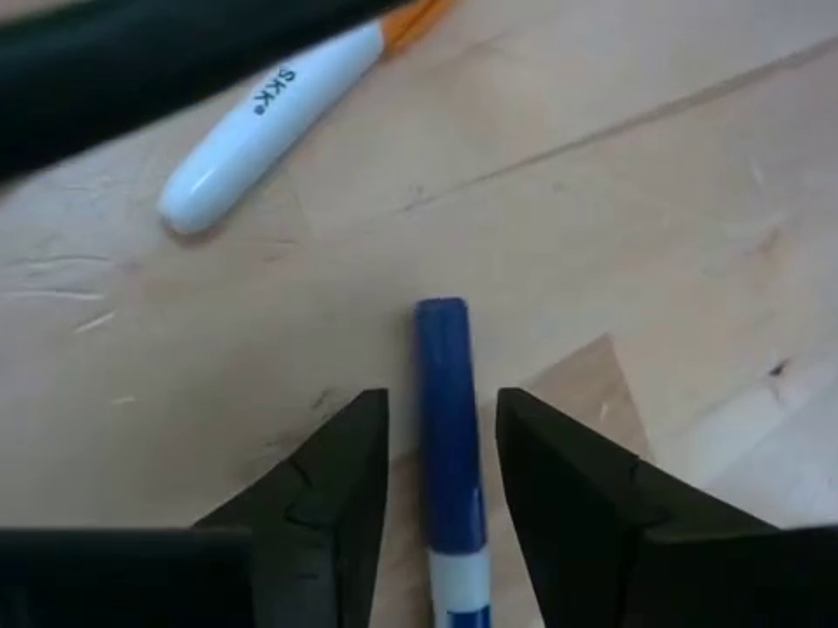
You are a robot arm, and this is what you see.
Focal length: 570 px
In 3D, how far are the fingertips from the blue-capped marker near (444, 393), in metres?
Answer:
~0.020 metres
